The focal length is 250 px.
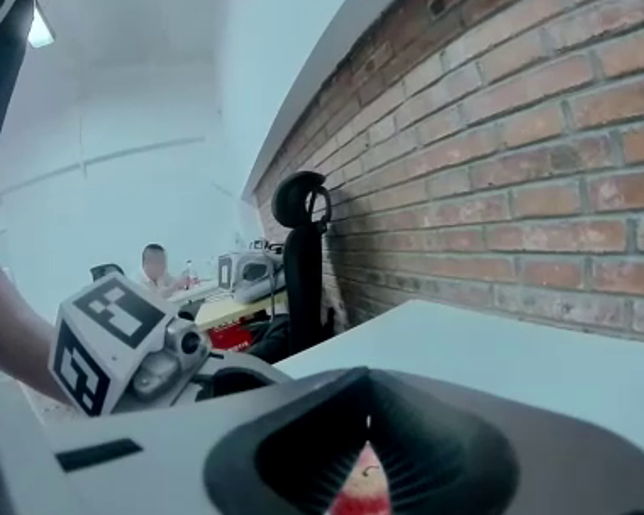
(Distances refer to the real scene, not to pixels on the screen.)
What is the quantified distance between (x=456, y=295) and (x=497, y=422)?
50.7cm

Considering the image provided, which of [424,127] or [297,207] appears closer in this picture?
[424,127]

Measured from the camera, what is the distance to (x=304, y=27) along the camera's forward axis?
521 mm

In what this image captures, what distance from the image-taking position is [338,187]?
34.39 inches

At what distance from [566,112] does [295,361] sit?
629 millimetres

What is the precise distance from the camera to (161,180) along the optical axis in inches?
83.62

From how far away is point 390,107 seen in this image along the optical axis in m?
0.531

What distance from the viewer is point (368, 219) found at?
748mm

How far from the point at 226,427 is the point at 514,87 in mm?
477

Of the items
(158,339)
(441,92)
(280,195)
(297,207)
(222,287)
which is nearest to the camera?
(158,339)

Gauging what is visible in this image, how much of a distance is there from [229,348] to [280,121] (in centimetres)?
119.7

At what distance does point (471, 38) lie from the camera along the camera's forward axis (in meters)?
0.294

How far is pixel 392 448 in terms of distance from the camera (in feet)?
0.280

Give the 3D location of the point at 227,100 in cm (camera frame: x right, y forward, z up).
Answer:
(-75.3, 176.3, 115.4)

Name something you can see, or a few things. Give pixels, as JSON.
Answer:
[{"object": "apple", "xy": [361, 498]}]

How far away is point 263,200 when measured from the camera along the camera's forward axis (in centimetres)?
204.8

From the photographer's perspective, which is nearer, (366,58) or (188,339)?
(188,339)

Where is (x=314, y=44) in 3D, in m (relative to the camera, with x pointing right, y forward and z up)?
(-0.042, 0.501, 0.492)
